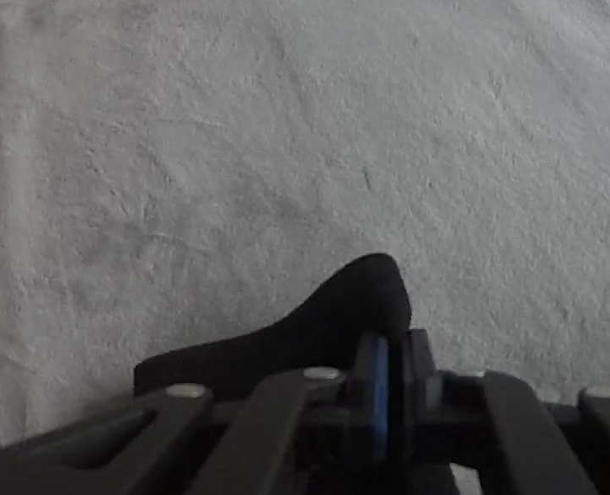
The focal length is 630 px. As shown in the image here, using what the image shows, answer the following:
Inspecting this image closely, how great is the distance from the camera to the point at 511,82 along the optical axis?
10.04 inches

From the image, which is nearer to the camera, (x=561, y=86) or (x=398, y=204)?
(x=398, y=204)

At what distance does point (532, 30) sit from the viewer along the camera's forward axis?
27.4cm

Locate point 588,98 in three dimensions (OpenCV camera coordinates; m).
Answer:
(0.123, -0.064, 0.249)

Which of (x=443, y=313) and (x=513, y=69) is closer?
(x=443, y=313)

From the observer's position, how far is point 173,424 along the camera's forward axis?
0.288ft

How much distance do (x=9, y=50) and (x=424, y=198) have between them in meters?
0.218

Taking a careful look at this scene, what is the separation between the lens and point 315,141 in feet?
0.787

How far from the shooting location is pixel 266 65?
0.265 meters

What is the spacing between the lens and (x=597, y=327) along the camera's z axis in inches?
7.50

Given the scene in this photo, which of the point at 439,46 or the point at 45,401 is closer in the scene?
the point at 45,401

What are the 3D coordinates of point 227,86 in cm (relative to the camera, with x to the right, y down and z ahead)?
(-3.4, -6.7, 25.9)

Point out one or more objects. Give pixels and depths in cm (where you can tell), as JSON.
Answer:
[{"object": "bed", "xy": [483, 22], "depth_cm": 27.8}, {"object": "black garment", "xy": [352, 300]}]

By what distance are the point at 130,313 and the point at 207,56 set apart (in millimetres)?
126

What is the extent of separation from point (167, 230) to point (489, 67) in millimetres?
154

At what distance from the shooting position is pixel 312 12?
0.285 m

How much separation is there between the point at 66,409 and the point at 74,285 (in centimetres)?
4.5

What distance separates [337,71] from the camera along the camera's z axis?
0.261m
